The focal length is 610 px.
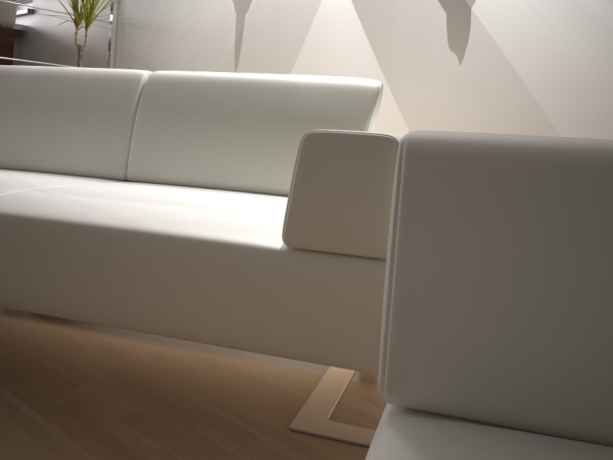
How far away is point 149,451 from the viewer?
3.69 feet

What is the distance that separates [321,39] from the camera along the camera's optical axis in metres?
2.51

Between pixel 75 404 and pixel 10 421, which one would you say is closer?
pixel 10 421

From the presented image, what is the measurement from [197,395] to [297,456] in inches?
11.9

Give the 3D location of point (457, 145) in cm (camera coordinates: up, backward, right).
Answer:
(6, -45, 11)

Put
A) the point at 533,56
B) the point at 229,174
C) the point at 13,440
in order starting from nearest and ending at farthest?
the point at 13,440 → the point at 229,174 → the point at 533,56

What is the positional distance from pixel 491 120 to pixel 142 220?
4.43ft

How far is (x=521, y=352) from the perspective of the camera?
43 cm

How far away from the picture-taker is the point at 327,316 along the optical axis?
103cm

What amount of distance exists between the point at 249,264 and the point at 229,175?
68 cm

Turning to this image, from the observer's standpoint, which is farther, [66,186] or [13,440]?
[66,186]

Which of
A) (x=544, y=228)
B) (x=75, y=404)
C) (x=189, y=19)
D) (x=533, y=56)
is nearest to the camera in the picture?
(x=544, y=228)

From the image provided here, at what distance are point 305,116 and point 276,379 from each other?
2.23ft

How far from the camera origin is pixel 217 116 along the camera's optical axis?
5.63 feet

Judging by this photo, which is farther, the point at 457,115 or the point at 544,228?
the point at 457,115

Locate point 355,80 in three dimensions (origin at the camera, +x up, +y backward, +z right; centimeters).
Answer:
(41, -166, 14)

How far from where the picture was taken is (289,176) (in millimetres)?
1651

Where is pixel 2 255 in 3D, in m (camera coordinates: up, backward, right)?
(-0.05, -1.20, -0.60)

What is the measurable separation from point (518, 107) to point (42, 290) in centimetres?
154

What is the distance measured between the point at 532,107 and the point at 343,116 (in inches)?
28.6

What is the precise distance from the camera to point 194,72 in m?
1.80

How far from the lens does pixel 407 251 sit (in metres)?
0.45

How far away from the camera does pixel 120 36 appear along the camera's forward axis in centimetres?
350
